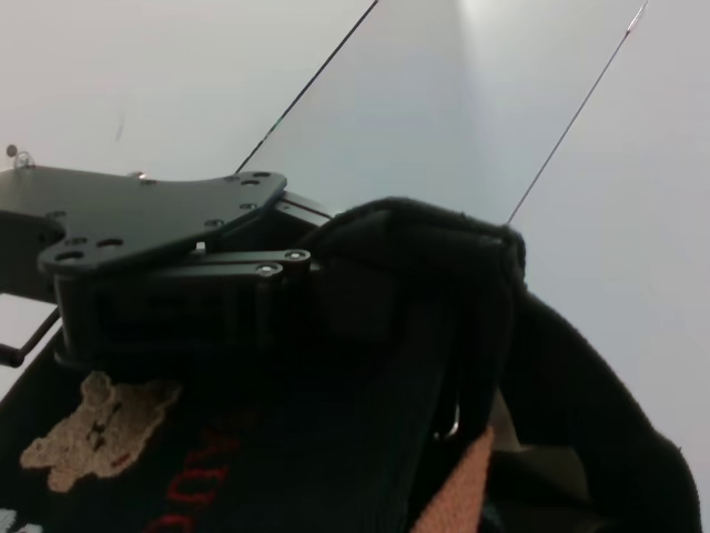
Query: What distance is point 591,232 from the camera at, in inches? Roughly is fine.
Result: 27 in
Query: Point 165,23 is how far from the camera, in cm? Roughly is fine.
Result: 78 cm
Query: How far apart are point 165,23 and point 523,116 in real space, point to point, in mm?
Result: 426 mm
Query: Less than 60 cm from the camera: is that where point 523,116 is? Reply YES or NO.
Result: NO
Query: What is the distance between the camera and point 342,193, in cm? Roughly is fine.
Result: 82 cm
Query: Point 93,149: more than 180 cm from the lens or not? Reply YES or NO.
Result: NO
